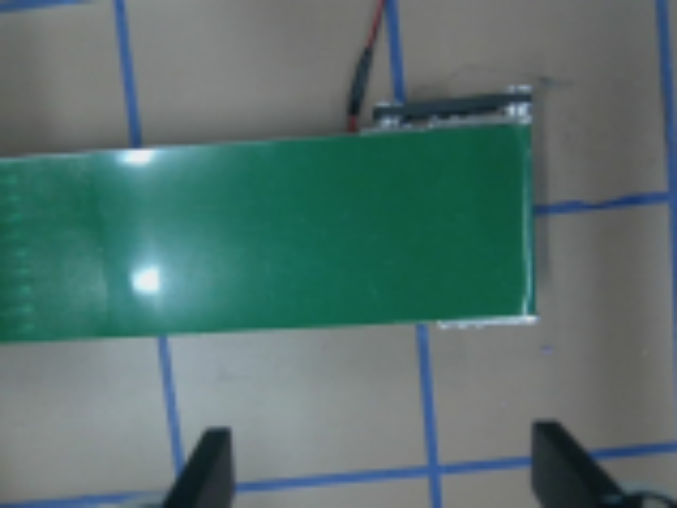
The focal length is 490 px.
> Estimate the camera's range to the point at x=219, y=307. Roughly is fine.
40 centimetres.
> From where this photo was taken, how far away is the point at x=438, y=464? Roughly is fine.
48 centimetres.
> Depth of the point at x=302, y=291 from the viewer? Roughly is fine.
40 centimetres.
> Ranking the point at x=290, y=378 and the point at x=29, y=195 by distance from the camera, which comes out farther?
The point at x=290, y=378.
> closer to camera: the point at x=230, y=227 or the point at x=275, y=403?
The point at x=230, y=227.
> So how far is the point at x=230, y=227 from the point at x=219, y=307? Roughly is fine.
7 centimetres.
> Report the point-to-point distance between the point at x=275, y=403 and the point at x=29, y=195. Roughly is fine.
28 centimetres.
